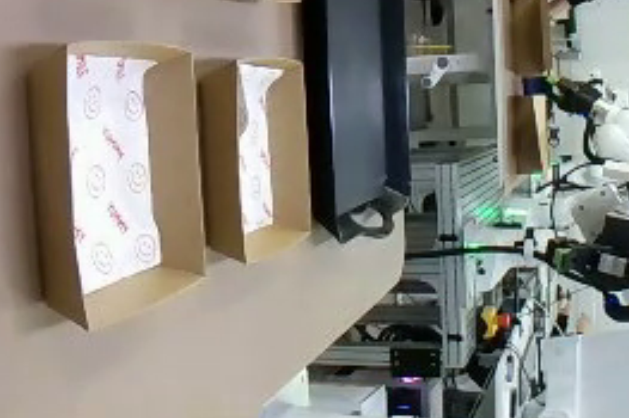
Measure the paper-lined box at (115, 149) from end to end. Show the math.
Physical span ≈ 15.4 cm
Edge pixels: (110, 44), (125, 316)
Span in the image = √((125 − 110)² + (316 − 44)²) = 272 px
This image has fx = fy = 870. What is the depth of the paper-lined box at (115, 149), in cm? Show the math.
Depth = focal length × physical span ÷ span in the image = 870 × 15.4 ÷ 272 = 49.3 cm
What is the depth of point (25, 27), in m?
0.409
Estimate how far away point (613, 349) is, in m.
2.764
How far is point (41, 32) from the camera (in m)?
0.424
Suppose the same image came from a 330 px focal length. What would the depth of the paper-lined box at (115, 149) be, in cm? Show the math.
Depth = focal length × physical span ÷ span in the image = 330 × 15.4 ÷ 272 = 18.7 cm
